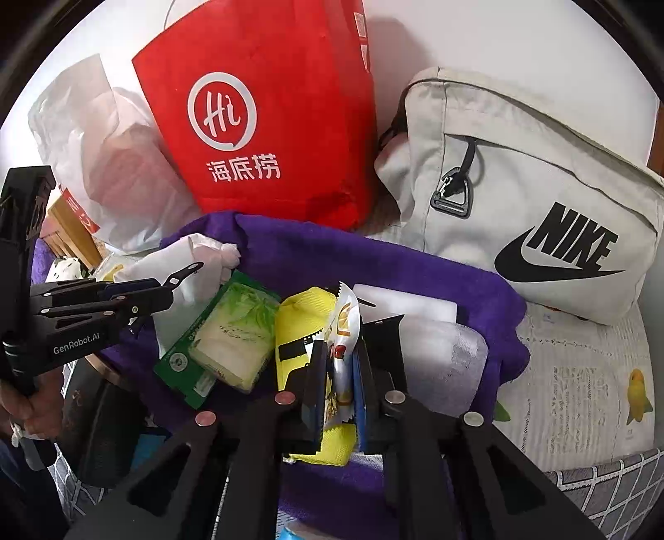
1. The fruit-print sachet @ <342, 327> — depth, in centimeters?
Its depth is about 11.2 centimeters.
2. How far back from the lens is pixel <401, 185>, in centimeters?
Around 22.4 centimeters.
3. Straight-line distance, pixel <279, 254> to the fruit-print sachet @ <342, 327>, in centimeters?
Roughly 16.7 centimeters in a straight line.
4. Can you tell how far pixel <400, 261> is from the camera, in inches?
8.1 inches.
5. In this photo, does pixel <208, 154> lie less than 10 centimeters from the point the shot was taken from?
nope
